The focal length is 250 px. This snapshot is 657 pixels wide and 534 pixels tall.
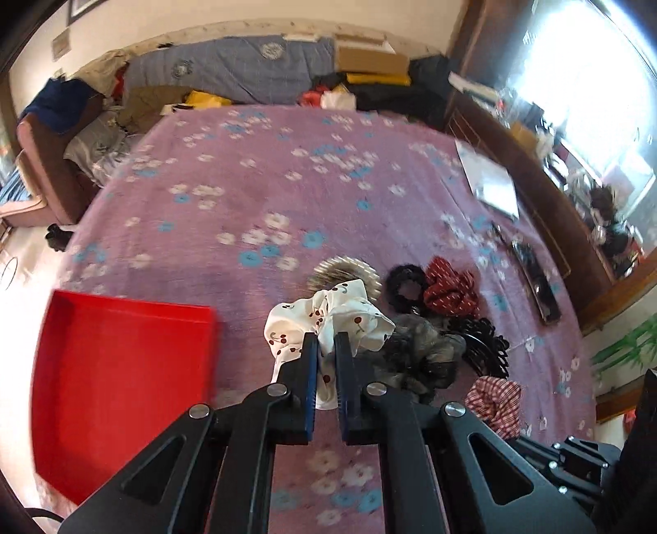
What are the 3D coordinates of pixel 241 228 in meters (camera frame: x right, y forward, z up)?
(-0.105, 0.295, 0.057)

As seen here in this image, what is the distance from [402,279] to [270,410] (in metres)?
0.23

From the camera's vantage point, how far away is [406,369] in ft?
0.64

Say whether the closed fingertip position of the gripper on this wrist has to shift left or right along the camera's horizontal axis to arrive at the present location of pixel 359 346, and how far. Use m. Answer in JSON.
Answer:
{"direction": "right", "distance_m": 0.019}

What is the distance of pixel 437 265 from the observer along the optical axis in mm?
267

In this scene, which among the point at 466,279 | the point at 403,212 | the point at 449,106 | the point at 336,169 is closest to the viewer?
the point at 466,279

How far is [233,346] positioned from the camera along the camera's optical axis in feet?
0.72

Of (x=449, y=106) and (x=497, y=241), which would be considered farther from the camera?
(x=449, y=106)

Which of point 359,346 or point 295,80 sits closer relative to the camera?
point 359,346

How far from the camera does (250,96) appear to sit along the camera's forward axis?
3.744ft

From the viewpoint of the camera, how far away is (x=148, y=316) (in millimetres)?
211

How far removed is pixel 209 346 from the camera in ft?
0.62

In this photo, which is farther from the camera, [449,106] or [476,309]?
[449,106]

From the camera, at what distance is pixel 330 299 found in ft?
0.44

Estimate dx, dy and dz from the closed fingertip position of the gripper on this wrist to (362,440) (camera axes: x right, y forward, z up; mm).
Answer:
(12, -64, -17)

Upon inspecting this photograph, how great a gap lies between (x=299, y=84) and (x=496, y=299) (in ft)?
4.74

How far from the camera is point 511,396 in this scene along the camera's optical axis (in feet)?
0.43

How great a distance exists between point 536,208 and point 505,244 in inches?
14.25

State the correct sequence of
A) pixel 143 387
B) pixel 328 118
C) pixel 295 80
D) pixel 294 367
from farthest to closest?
1. pixel 295 80
2. pixel 328 118
3. pixel 143 387
4. pixel 294 367

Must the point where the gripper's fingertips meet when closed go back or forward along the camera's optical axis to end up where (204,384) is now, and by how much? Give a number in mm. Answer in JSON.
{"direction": "forward", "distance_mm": 38}

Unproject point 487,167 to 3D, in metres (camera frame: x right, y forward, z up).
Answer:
(0.397, 0.494, 0.266)

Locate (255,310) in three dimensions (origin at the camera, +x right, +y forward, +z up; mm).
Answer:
(-71, 243, -36)

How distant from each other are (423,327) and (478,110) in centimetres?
101.7

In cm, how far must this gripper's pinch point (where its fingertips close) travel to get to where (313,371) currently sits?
3.7

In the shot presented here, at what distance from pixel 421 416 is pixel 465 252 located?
324mm

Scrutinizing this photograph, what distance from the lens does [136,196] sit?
0.972ft

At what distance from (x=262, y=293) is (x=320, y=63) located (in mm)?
1447
